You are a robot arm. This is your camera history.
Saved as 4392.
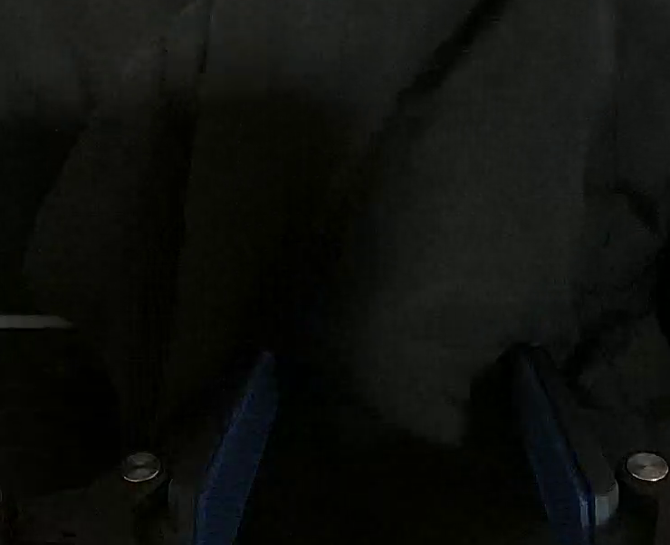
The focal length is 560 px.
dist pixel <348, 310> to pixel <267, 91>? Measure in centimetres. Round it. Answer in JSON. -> {"result_cm": 4}
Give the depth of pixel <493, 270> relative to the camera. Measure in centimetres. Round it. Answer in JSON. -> {"result_cm": 11}
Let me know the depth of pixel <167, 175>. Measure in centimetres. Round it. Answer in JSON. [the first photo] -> {"result_cm": 10}
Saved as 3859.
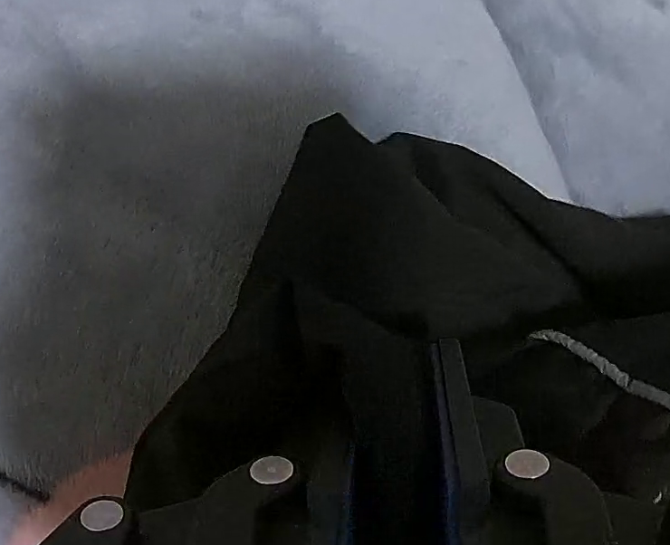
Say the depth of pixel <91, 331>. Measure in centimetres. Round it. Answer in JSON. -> {"result_cm": 12}
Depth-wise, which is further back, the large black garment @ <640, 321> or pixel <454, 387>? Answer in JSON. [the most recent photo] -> {"result": "large black garment @ <640, 321>"}
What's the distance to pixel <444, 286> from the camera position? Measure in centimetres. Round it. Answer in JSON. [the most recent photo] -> {"result_cm": 13}
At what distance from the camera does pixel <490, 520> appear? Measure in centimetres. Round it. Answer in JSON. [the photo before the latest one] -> {"result_cm": 12}
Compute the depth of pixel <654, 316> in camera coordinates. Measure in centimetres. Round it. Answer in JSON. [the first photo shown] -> {"result_cm": 14}
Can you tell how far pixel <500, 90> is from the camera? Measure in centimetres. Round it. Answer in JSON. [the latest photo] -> {"result_cm": 17}
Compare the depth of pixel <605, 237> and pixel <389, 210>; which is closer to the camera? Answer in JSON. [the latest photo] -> {"result": "pixel <389, 210>"}
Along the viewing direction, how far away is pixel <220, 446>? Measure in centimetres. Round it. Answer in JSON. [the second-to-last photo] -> {"result_cm": 8}
